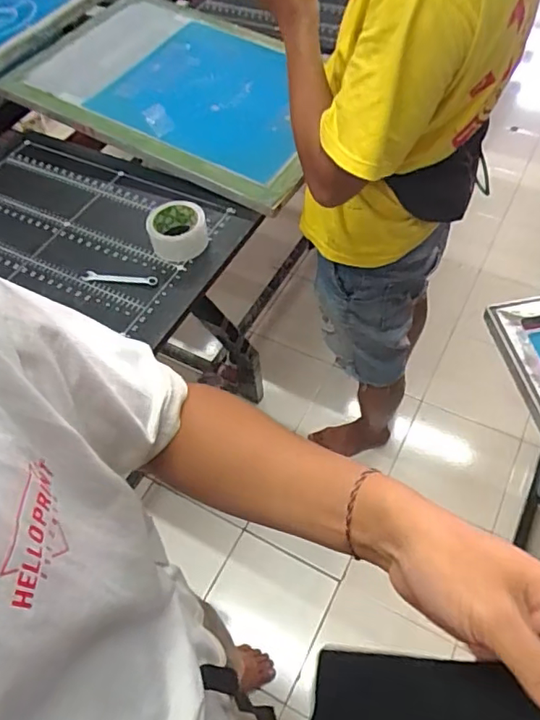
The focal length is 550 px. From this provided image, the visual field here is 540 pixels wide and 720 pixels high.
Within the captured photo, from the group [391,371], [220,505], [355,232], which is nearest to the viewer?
[220,505]

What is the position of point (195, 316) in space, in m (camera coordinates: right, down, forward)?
(-0.193, -0.113, 1.408)

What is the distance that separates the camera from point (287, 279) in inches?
72.88

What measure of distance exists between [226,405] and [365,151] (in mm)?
399

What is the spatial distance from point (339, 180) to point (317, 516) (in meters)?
0.502

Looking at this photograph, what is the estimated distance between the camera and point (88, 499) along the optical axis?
0.338m

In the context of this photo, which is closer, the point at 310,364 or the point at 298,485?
the point at 298,485

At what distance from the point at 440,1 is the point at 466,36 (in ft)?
0.170

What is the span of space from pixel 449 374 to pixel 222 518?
0.820 metres

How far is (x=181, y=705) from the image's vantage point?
1.355 feet

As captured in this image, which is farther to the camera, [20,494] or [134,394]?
[134,394]

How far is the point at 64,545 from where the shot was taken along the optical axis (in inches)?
11.83

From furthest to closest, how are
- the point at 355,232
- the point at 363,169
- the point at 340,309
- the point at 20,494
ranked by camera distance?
1. the point at 340,309
2. the point at 355,232
3. the point at 363,169
4. the point at 20,494

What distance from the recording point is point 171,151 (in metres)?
1.016

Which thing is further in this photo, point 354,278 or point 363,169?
point 354,278

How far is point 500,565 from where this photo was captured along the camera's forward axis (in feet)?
0.887

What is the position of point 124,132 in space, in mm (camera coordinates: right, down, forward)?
(-277, -430, 1034)

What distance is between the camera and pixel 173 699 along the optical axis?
411 millimetres

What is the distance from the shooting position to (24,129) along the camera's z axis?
1171 mm

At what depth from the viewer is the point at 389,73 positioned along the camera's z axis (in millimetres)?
602

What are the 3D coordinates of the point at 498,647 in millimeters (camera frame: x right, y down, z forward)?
(107, 134, 255)

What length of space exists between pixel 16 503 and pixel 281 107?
967 mm

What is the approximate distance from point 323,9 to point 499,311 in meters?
0.996
